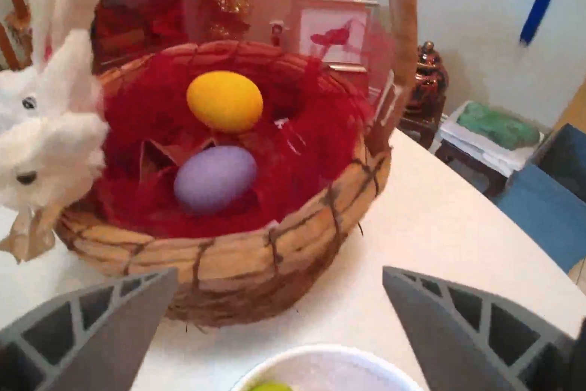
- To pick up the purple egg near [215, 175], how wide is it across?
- 3.6 centimeters.
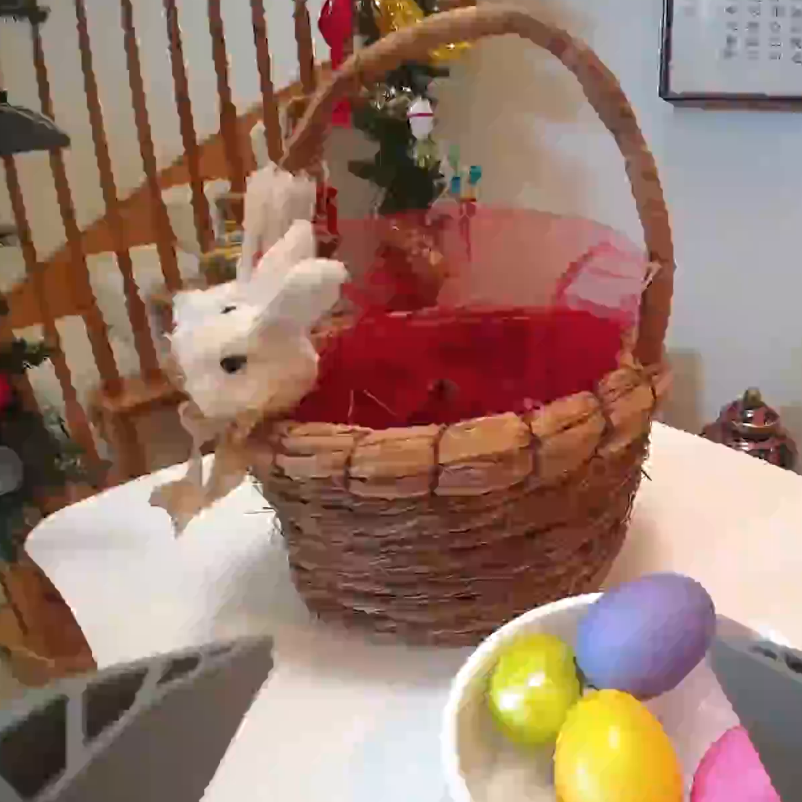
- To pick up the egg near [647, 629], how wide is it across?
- 5.2 centimeters.
